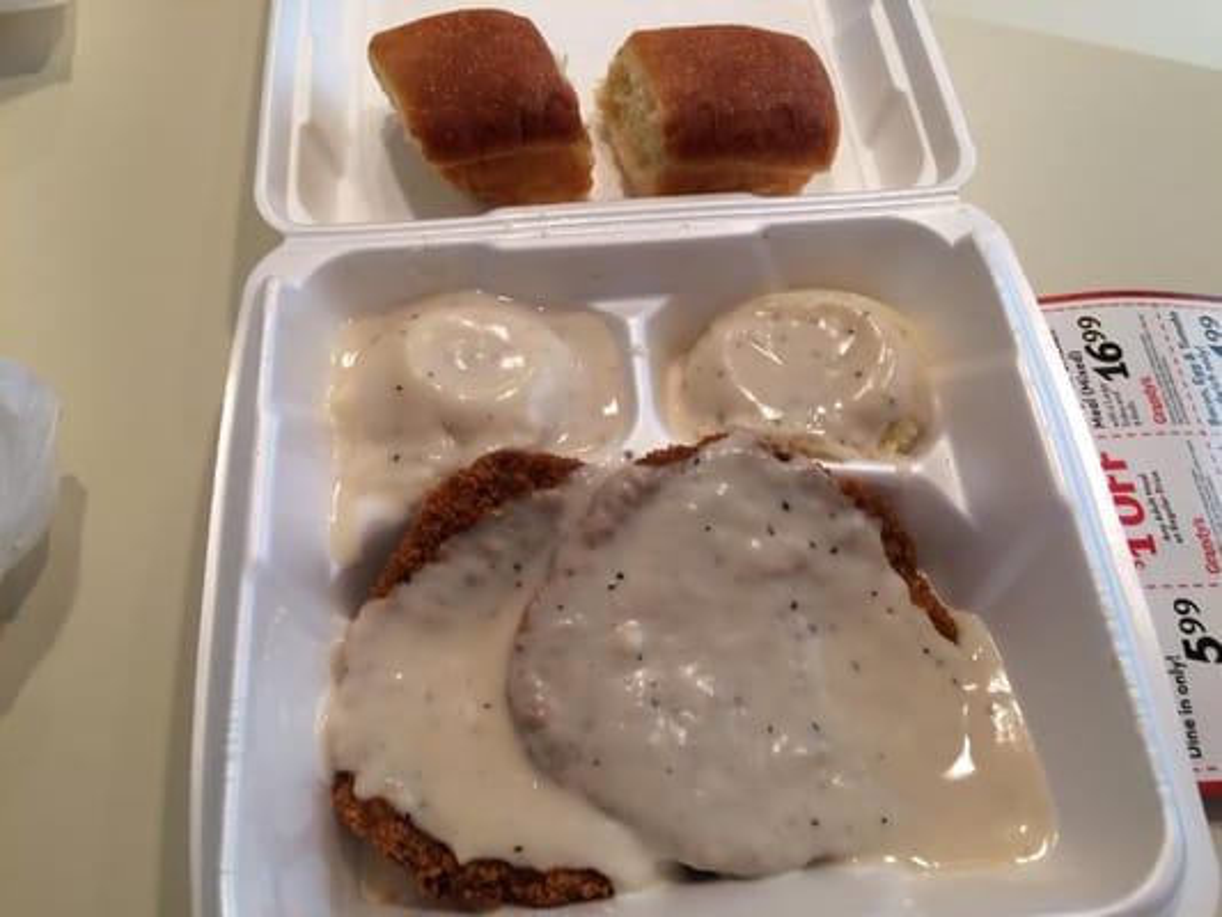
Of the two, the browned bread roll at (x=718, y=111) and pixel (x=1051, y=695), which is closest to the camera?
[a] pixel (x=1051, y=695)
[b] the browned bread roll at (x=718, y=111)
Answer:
a
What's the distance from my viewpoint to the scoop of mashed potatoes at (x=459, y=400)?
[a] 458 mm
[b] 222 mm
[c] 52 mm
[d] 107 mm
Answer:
a
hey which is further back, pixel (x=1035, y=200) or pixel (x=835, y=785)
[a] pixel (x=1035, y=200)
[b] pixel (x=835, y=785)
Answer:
a
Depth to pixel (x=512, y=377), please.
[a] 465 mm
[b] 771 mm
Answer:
a
